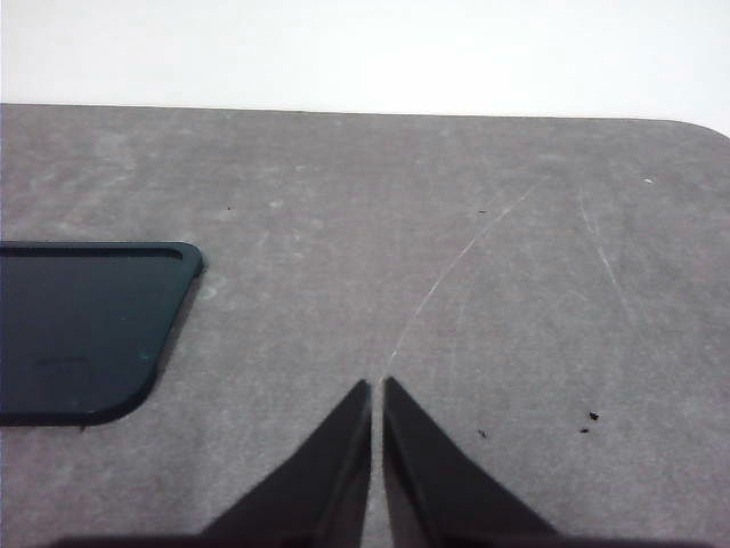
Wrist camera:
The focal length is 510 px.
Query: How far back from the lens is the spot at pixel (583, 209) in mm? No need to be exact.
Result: That's 478 mm.
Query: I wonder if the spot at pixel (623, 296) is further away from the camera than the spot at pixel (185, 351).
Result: Yes.
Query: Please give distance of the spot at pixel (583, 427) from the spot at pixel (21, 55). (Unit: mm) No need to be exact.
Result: It's about 746 mm.
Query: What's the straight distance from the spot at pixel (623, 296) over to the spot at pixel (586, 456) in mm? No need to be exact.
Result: That's roughly 154 mm.
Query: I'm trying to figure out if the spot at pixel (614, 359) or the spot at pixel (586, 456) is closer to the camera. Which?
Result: The closer one is the spot at pixel (586, 456).
